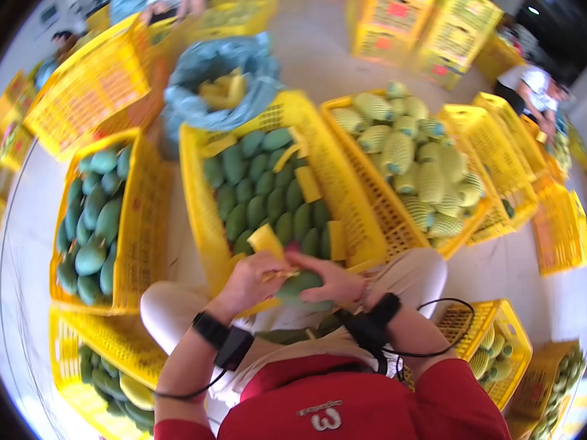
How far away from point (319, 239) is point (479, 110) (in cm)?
123.3

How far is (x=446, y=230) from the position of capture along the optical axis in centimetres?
53.5

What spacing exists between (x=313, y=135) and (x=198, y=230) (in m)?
0.466

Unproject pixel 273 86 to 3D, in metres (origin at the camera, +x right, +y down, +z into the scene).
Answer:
(-0.059, -0.368, 0.543)

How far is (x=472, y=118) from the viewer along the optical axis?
890 mm

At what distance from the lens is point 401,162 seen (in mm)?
533

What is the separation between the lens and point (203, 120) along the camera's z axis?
1.749ft

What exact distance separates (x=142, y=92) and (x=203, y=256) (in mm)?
704

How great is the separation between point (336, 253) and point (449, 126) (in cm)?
72.5

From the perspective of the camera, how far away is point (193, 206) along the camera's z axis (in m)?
0.519

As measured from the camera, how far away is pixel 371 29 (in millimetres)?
1050

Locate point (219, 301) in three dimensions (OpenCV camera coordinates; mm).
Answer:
(-109, 118, 300)

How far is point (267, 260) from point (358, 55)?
163.9 centimetres

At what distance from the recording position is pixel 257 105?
21.34 inches

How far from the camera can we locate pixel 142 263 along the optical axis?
1.966 ft

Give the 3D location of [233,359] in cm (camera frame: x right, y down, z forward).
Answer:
(-8.3, 18.6, 25.3)

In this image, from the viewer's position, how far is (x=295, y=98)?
0.682m
